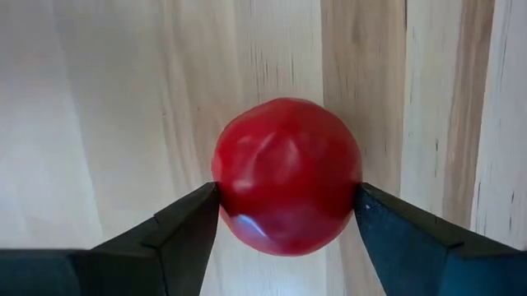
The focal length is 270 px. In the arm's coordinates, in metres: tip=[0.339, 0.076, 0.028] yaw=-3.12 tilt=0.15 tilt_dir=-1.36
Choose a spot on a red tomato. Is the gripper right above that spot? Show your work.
Red tomato: at (286, 174)
Where the gripper would land: (289, 196)
Error right in the picture ≈ -0.002 m
Error up in the picture ≈ 0.013 m
Picture right, in the arm's axes = (cos(yaw), sin(yaw)) = (cos(-3.12), sin(-3.12)) = (-1.000, -0.022)
Picture up, in the arm's axes = (-sin(yaw), cos(yaw)) = (0.022, -1.000)
Move = error right * picture right + error up * picture up = -0.002 * (-1.000, -0.022) + 0.013 * (0.022, -1.000) = (0.002, -0.013) m
Goal = tip + move = (0.339, 0.076) + (0.002, -0.013) = (0.341, 0.063) m
Length of the move = sqrt(0.002^2 + (-0.013)^2) = 0.013 m
Lined up (within 0.02 m)? 0.013 < 0.02, so yes
